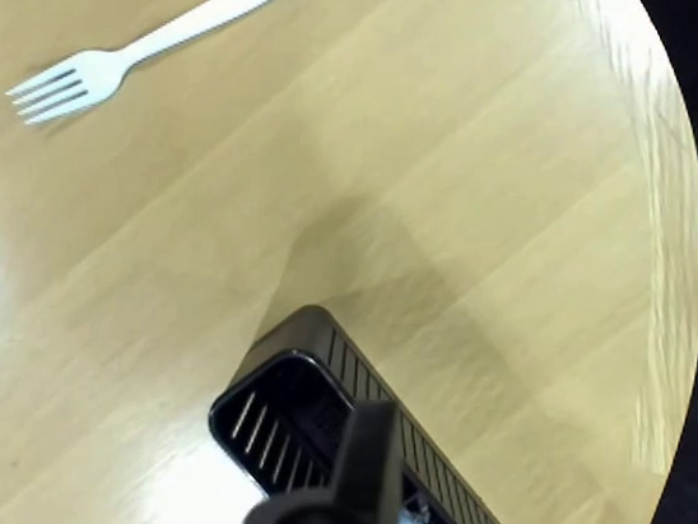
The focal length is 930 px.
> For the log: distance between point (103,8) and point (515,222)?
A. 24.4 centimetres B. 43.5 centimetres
A. 24.4 centimetres
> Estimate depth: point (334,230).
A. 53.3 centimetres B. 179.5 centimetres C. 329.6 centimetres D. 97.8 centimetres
A. 53.3 centimetres
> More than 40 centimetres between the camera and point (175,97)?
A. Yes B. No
A. Yes
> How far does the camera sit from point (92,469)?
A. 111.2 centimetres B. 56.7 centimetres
B. 56.7 centimetres
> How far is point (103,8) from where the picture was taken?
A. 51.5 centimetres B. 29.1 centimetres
A. 51.5 centimetres
